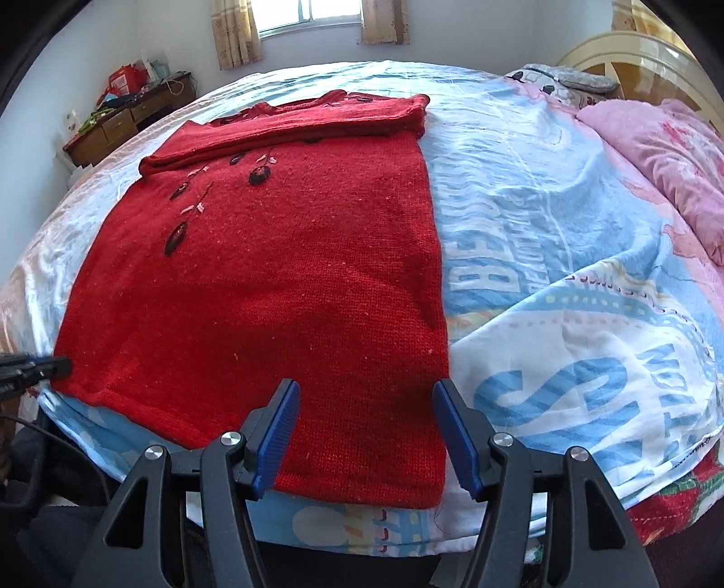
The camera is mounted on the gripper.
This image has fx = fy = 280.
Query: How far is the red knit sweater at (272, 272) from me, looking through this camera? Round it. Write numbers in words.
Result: sixteen centimetres
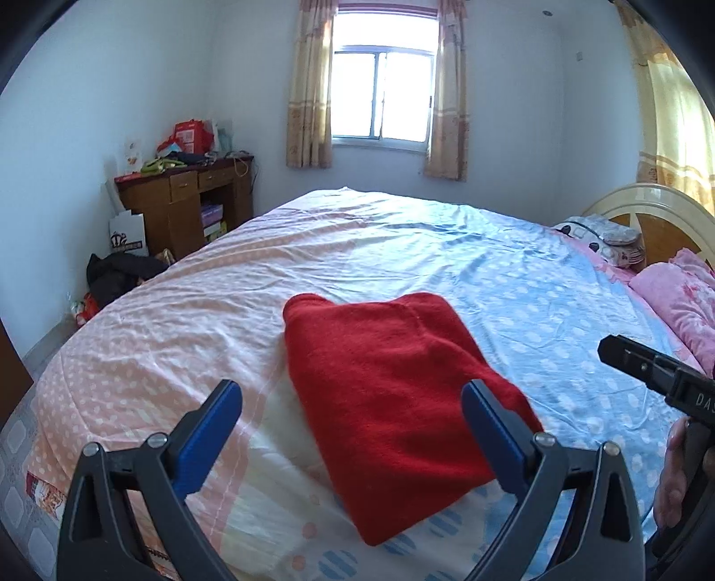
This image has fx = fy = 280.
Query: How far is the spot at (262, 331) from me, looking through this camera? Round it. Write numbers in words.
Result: thirty-four centimetres
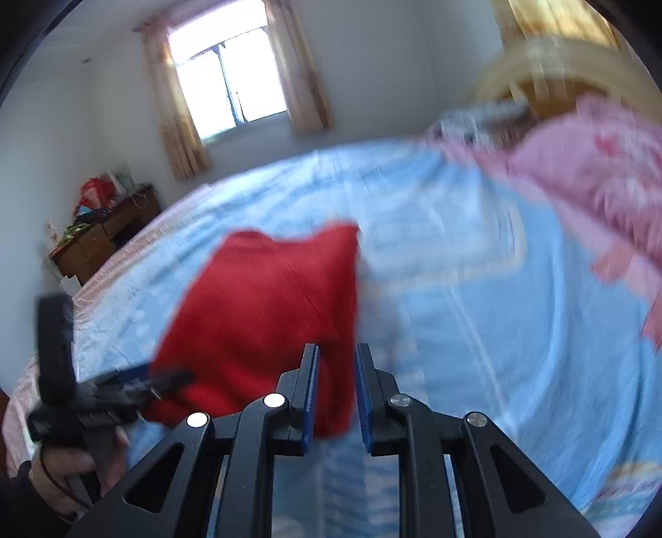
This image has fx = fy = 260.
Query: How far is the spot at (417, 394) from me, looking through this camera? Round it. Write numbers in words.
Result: fifteen centimetres
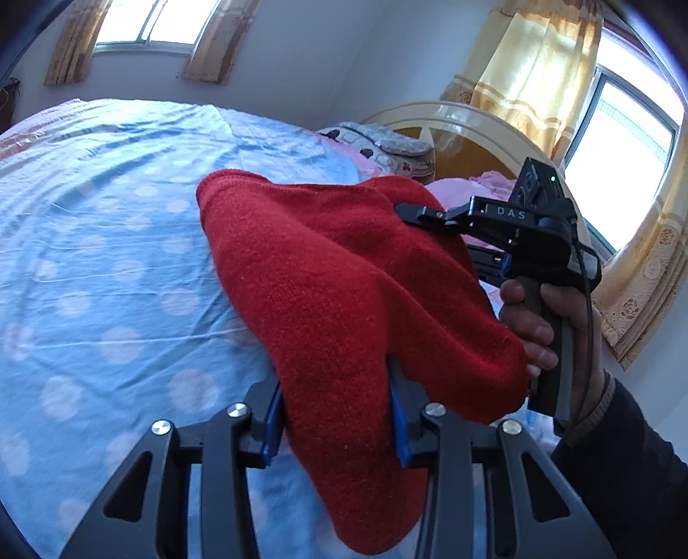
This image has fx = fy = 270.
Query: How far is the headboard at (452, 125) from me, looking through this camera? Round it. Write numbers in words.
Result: one hundred four centimetres
